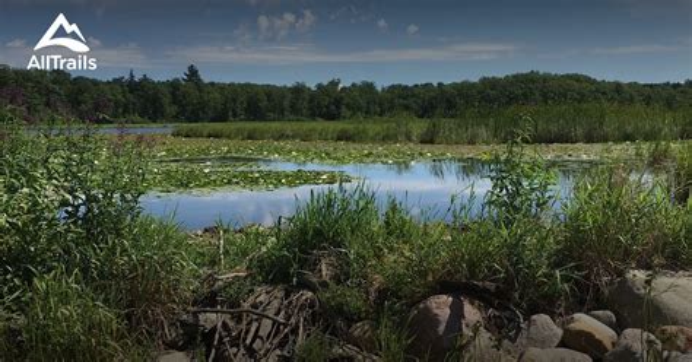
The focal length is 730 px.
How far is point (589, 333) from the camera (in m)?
3.857
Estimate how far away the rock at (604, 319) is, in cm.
406.8
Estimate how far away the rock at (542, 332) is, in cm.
391.2
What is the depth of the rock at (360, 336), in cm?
399.6
